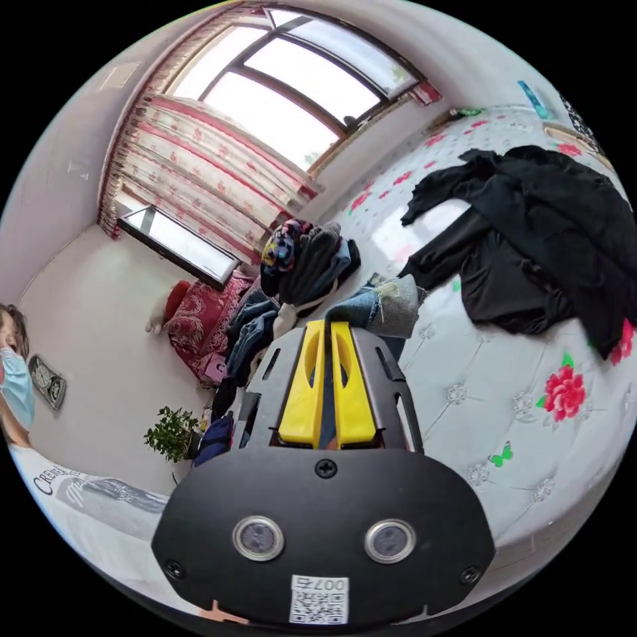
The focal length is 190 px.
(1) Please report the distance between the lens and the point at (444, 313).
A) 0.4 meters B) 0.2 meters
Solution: A) 0.4 meters
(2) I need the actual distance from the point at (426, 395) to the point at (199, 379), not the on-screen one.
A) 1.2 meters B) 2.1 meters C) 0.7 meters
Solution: B) 2.1 meters
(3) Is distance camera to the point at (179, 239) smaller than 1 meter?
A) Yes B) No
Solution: B) No
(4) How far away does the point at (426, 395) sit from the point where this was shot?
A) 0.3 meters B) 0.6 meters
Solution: A) 0.3 meters
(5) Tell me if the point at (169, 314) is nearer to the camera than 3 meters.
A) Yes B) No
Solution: A) Yes
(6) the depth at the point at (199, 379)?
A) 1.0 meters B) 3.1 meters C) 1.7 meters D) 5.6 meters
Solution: C) 1.7 meters
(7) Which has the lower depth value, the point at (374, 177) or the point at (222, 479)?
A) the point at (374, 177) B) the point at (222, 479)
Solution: B) the point at (222, 479)
